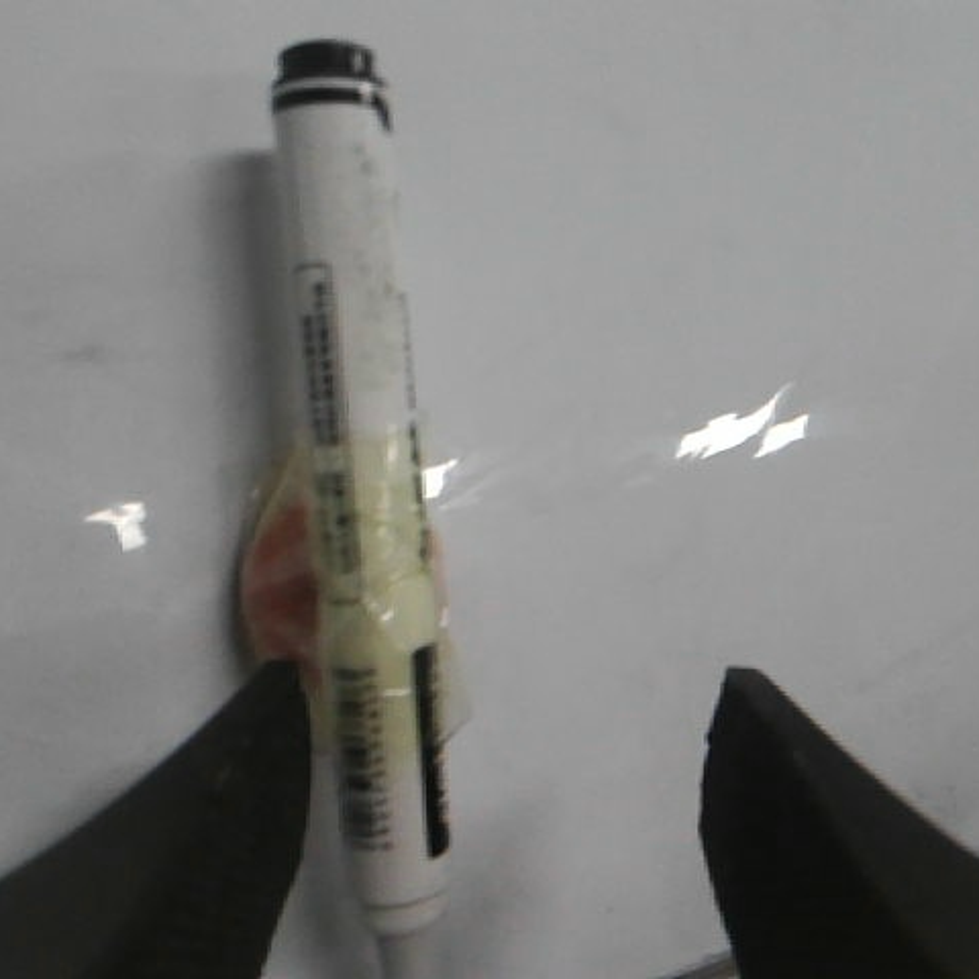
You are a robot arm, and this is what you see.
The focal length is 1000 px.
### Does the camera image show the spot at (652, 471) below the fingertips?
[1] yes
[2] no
2

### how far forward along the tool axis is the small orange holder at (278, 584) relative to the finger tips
2 centimetres

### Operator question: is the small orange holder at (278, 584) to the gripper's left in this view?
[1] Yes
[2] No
1

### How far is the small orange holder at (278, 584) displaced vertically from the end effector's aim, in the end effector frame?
up: 1 centimetre

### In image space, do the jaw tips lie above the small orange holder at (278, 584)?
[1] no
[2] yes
1

